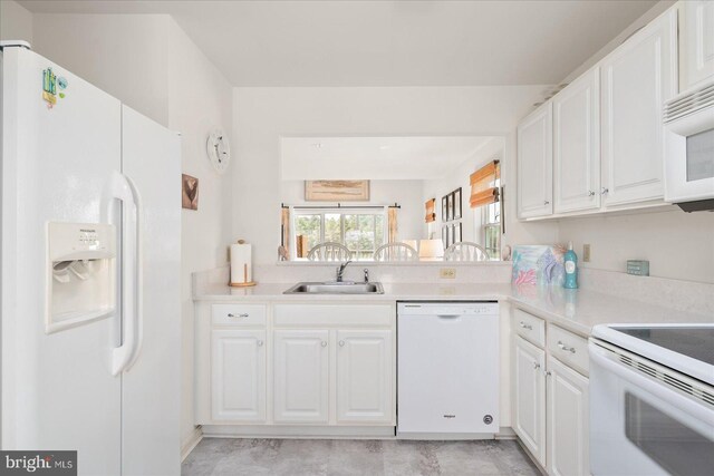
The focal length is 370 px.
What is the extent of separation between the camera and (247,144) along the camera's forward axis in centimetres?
279

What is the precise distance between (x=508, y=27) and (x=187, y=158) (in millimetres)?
1924

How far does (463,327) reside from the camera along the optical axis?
213 centimetres

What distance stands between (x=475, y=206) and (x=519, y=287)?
2.18 metres

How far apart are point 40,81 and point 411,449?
89.4 inches

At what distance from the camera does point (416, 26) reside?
201cm

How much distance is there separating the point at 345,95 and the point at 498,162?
1.85m

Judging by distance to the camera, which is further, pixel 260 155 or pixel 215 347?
pixel 260 155

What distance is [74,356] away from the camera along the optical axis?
3.22 ft

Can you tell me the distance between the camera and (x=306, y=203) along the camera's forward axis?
24.0 ft

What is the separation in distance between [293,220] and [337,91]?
4.68m

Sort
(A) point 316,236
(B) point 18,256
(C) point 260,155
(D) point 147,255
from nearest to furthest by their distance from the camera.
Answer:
(B) point 18,256
(D) point 147,255
(C) point 260,155
(A) point 316,236

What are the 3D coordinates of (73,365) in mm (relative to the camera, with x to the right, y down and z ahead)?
(-750, 336, 976)

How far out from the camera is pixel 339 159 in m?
5.19

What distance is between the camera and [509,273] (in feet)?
8.87

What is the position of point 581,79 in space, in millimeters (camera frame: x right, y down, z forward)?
(1134, -799, 1862)

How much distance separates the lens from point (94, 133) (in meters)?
1.05

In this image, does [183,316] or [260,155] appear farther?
[260,155]

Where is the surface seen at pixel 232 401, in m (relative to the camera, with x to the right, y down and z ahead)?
(-0.73, 0.96, 2.17)

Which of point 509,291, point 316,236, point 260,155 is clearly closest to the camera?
point 509,291

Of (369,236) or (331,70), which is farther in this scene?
(369,236)

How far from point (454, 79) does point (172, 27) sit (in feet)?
5.96

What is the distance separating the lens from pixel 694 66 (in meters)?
1.22
